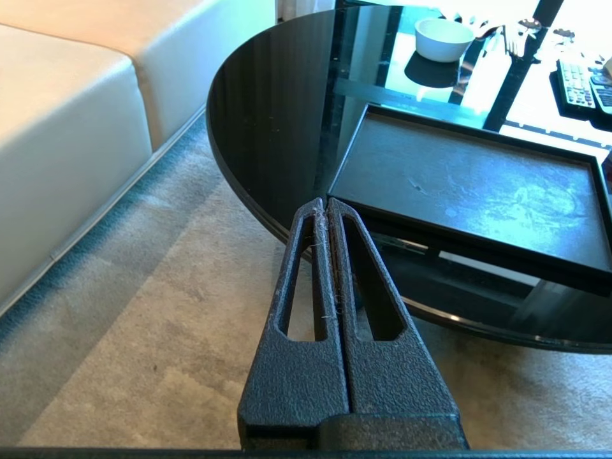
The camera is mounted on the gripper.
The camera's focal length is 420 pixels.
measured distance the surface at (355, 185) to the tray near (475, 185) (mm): 169
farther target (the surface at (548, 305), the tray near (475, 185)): tray near (475, 185)
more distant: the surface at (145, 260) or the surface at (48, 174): surface at (145, 260)
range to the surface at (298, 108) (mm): 698
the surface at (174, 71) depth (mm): 1035
